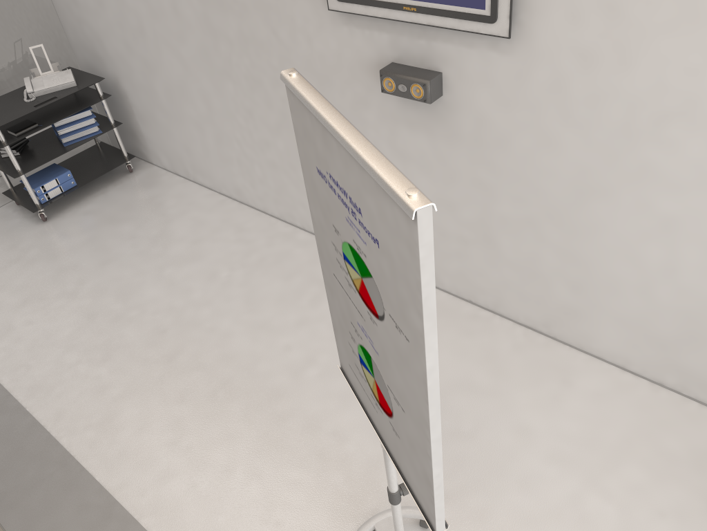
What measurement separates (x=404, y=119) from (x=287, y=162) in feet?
3.86

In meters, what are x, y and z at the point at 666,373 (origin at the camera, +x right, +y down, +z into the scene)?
(1.56, 0.54, 3.06)

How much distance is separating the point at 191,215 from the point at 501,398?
284cm

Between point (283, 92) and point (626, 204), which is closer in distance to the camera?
point (626, 204)

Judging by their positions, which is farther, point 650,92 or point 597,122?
point 597,122

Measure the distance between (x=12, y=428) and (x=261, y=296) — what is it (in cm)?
158

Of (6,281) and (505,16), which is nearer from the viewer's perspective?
(505,16)

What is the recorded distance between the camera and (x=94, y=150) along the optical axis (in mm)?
5579

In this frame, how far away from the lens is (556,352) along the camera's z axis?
11.0 ft

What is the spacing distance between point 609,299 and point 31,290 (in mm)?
3777

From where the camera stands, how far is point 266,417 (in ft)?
10.7

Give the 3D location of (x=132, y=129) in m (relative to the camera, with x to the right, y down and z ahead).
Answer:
(-1.96, -1.20, 5.43)

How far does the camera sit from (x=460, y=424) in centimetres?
308

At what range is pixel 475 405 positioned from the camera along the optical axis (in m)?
3.16

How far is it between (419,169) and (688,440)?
1881 millimetres

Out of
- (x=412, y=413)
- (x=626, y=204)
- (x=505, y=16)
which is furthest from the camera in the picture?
(x=626, y=204)

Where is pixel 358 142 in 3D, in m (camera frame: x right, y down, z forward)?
(0.01, -0.23, 1.13)

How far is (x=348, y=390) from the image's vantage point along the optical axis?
333 centimetres

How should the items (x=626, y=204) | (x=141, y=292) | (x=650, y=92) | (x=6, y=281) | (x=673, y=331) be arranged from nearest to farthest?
1. (x=650, y=92)
2. (x=626, y=204)
3. (x=673, y=331)
4. (x=141, y=292)
5. (x=6, y=281)

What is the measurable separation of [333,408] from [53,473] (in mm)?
1466

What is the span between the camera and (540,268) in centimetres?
321

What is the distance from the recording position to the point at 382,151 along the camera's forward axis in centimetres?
349

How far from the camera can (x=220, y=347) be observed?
3689 mm
